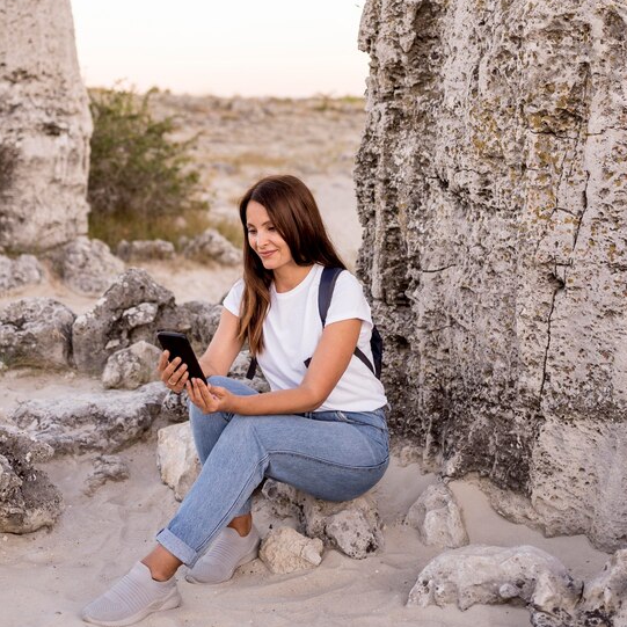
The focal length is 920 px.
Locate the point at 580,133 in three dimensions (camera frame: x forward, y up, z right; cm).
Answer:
(323, 63, 93)

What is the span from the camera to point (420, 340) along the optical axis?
3.94 meters

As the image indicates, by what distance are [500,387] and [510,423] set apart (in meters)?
0.14

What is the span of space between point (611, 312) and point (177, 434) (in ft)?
6.91

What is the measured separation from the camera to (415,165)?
400 centimetres

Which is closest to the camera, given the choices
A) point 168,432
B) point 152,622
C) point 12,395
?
point 152,622

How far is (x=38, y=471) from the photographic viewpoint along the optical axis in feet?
12.9

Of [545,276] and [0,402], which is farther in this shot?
[0,402]

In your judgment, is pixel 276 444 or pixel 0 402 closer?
pixel 276 444

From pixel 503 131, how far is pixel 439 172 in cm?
44

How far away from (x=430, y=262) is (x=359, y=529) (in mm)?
1143

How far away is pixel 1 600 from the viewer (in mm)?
3201

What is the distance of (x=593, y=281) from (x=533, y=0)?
1003 millimetres

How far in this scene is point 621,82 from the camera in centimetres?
312

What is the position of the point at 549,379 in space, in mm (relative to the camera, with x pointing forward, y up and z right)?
(3382, -242, 865)

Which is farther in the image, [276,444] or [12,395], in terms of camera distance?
[12,395]

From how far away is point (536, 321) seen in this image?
11.1 ft

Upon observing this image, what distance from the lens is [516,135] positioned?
3.38 meters

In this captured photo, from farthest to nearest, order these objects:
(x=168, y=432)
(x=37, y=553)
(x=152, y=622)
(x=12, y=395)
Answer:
(x=12, y=395) → (x=168, y=432) → (x=37, y=553) → (x=152, y=622)

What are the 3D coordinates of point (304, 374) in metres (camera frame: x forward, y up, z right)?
(3.48, -0.23, -0.03)

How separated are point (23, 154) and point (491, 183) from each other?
19.5 feet

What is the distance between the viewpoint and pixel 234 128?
22.5 meters

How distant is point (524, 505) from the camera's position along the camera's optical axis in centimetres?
354
